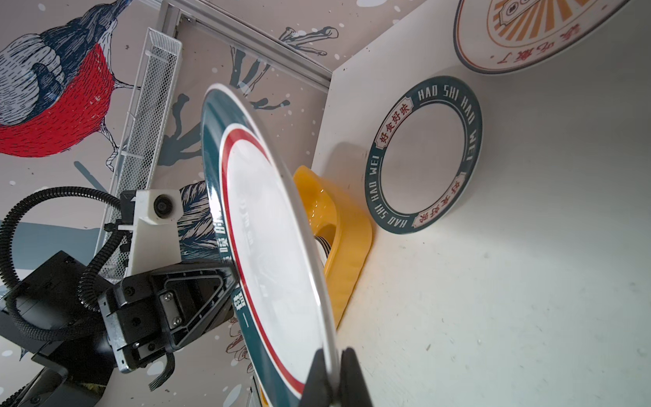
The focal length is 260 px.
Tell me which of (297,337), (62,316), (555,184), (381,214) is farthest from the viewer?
(381,214)

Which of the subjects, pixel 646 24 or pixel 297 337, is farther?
pixel 646 24

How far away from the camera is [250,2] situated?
53.1cm

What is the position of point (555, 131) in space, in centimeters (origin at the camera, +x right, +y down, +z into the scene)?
(18.1, -5.3, 20.1)

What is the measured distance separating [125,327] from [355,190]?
0.335 m

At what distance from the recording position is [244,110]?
0.103 m

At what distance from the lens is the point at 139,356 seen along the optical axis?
0.696 ft

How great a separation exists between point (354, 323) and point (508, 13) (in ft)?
1.254

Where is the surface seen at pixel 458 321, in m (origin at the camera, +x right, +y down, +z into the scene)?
(0.125, 0.104, 0.239)

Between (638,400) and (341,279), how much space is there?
0.270m

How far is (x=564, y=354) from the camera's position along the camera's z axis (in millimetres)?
169

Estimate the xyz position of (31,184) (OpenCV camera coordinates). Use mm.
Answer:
(-538, -32, 503)

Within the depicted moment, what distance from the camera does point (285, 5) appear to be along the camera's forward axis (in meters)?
0.513

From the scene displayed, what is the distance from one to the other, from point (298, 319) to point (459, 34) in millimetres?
325

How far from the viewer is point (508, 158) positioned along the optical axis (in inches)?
9.04

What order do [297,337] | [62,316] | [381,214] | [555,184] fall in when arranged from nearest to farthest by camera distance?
1. [297,337]
2. [555,184]
3. [62,316]
4. [381,214]

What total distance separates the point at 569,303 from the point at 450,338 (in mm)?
102

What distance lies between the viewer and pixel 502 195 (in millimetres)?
227

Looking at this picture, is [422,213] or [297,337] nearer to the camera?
[297,337]

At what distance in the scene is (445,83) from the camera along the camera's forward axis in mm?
297

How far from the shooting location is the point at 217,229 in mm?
221

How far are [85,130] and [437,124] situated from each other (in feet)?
2.092

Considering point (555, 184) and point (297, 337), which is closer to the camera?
point (297, 337)
